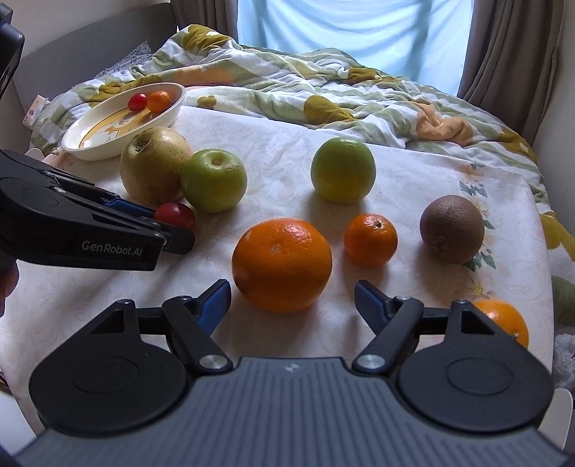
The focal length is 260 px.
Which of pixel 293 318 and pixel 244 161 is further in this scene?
pixel 244 161

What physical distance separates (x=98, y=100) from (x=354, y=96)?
36.67 inches

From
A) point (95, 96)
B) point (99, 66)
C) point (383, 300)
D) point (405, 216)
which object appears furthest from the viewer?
point (99, 66)

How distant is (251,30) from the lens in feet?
4.239

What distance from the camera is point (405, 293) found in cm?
16.1

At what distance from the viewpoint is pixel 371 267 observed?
0.175 metres

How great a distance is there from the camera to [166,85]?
1.122ft

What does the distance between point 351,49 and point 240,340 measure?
4.795 ft

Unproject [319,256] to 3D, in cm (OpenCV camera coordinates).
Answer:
(1.5, 1.9, 13.9)

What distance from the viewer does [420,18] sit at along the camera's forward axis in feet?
2.954

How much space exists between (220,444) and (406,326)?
62 mm

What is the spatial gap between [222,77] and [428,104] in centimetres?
69.3

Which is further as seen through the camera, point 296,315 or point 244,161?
point 244,161

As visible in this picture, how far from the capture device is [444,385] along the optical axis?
42 mm

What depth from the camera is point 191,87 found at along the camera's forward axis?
78.4 cm

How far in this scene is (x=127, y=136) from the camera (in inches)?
9.49

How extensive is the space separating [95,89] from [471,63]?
1580 mm

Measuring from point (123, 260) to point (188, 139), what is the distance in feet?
0.727

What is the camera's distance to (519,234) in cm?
18.3

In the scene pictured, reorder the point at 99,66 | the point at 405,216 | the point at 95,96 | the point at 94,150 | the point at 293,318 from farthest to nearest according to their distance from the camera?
the point at 99,66 > the point at 95,96 > the point at 94,150 > the point at 405,216 > the point at 293,318

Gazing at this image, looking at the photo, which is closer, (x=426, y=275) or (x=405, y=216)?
(x=426, y=275)

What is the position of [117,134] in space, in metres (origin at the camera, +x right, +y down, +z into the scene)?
(-0.237, -0.118, 0.298)

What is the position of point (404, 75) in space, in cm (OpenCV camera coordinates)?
(59.3, -75.3, 115.0)
